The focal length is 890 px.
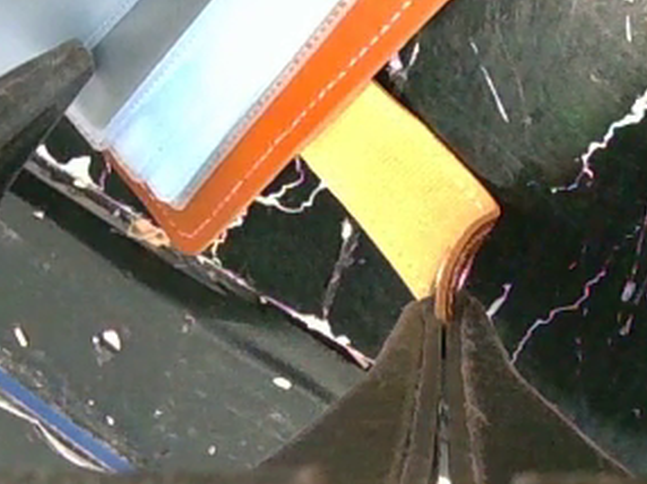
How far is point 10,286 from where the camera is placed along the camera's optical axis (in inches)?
9.92

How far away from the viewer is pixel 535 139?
0.144m

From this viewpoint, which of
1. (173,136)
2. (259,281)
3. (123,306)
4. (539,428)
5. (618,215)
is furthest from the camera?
(123,306)

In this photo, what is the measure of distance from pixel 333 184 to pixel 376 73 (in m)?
0.024

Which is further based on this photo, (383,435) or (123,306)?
(123,306)

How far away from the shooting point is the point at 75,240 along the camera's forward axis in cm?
23.0

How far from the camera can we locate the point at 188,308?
0.217m

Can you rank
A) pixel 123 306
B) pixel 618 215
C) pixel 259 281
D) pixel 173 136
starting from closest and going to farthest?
1. pixel 618 215
2. pixel 173 136
3. pixel 259 281
4. pixel 123 306

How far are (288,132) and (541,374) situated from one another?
64 mm

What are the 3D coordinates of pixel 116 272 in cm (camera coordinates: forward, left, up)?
(22.6, 4.9, -0.7)

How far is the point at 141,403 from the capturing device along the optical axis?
241mm

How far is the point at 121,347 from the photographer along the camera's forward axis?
236mm

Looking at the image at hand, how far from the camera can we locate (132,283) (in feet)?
0.734

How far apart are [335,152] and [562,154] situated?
4.1 cm

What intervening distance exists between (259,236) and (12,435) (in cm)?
12.8

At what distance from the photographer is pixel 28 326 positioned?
255 millimetres

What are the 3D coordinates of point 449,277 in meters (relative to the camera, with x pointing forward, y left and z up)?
(0.153, -0.022, -0.006)

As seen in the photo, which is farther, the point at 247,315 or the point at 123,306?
the point at 123,306

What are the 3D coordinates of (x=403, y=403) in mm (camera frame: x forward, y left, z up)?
(98, -9, -18)

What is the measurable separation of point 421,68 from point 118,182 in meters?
0.084

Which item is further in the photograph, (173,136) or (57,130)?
(57,130)

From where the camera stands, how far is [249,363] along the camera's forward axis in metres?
0.212

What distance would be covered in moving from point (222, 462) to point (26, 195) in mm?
83
